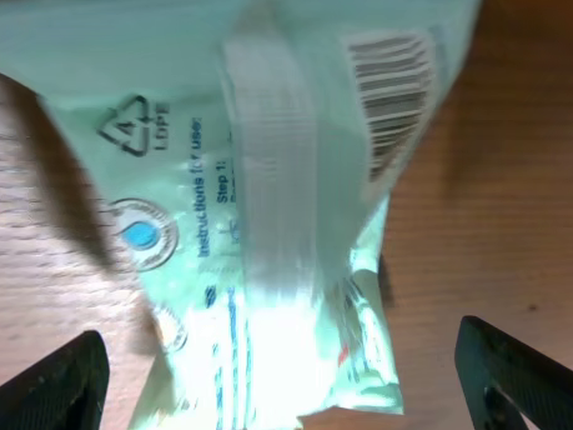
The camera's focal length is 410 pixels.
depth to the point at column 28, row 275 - 99 mm
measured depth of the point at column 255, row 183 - 63 mm
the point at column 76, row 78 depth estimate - 60 mm
